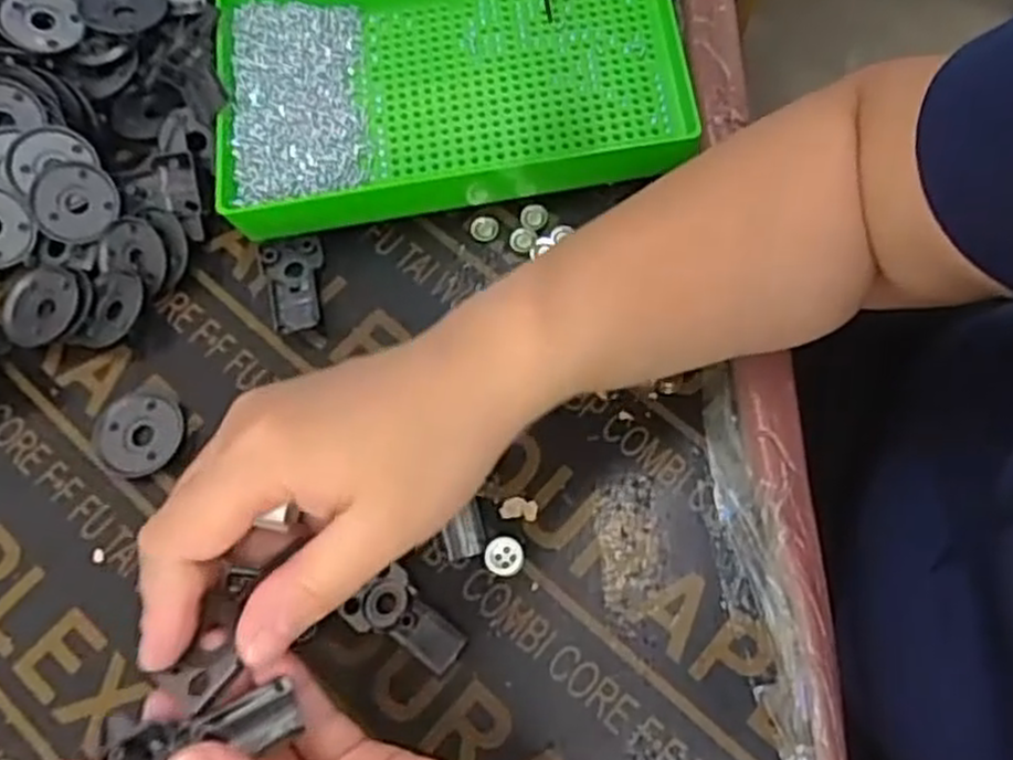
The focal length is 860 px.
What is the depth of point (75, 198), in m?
0.452
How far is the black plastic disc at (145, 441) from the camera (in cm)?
42.7
